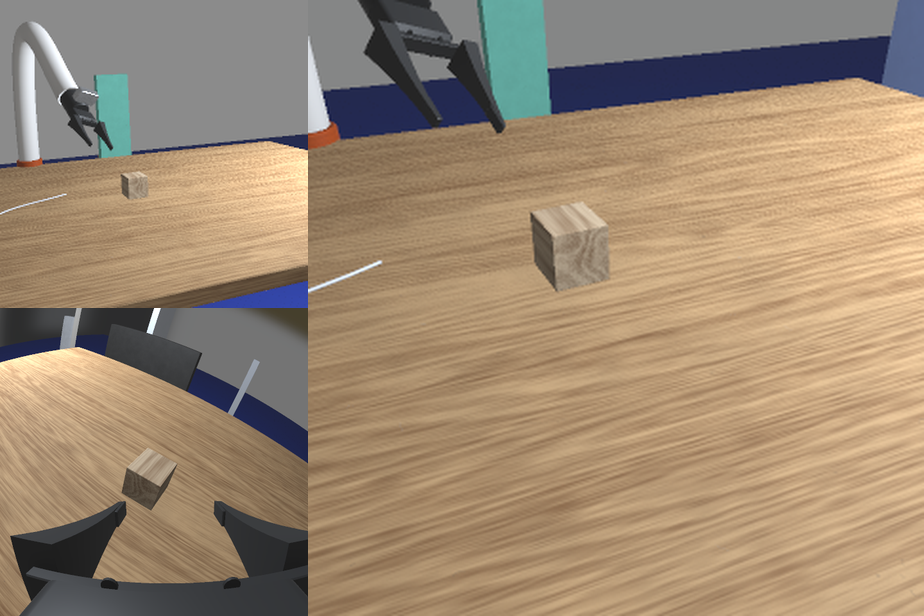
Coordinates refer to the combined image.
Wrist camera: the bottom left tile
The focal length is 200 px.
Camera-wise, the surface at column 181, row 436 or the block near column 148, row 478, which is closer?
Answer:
Closer: the block near column 148, row 478
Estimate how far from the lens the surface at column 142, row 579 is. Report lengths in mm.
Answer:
Around 212 millimetres.
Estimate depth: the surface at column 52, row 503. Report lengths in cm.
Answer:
That's 25.6 centimetres.
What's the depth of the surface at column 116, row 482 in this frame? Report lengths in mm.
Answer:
Depth: 315 millimetres.
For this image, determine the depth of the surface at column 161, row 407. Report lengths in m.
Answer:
Maybe 0.551 metres.
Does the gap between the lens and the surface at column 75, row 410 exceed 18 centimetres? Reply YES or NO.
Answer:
YES
